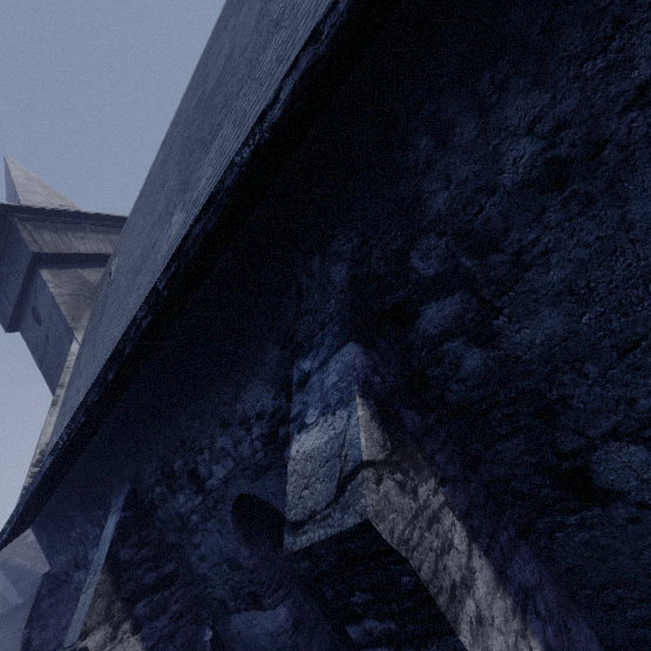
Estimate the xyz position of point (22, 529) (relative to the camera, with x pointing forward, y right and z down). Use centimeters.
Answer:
(714, -600, 406)

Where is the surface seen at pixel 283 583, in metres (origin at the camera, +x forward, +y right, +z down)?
(4.11, -0.48, 2.94)

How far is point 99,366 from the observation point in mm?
5811

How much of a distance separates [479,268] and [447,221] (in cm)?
35

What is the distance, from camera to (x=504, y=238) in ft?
7.27

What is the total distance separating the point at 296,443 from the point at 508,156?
2.12m

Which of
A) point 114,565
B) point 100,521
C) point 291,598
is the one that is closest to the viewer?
point 291,598

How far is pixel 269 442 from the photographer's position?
350 cm

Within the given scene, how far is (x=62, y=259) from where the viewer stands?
11.3 metres

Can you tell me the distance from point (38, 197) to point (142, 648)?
14.6 m

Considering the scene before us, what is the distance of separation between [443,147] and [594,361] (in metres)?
1.50

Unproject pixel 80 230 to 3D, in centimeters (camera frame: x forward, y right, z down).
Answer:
(1210, -789, -303)

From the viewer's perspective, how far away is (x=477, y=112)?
2.19 meters

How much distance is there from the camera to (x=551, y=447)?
2252mm

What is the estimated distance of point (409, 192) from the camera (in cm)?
246

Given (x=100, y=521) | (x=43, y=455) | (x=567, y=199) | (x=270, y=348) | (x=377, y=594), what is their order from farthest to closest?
(x=43, y=455) → (x=100, y=521) → (x=270, y=348) → (x=567, y=199) → (x=377, y=594)

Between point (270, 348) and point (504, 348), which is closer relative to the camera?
point (504, 348)

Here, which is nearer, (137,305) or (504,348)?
(504,348)

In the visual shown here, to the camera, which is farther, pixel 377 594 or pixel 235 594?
pixel 235 594

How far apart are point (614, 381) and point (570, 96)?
1.49 m

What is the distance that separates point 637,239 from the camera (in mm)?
1915

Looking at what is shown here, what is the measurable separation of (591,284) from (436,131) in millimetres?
1234

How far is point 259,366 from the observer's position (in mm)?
3395
